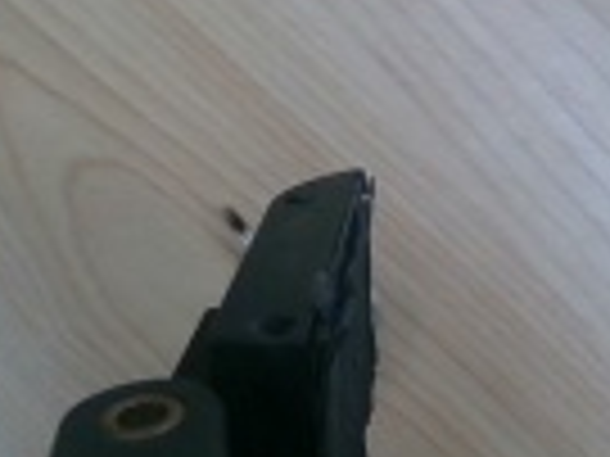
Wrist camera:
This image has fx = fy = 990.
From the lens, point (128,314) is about 19 cm away.
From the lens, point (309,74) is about 19 cm away.
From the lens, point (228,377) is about 8 cm away.
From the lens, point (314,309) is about 8 cm away.
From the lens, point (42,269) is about 19 cm away.
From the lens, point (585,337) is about 18 cm away.
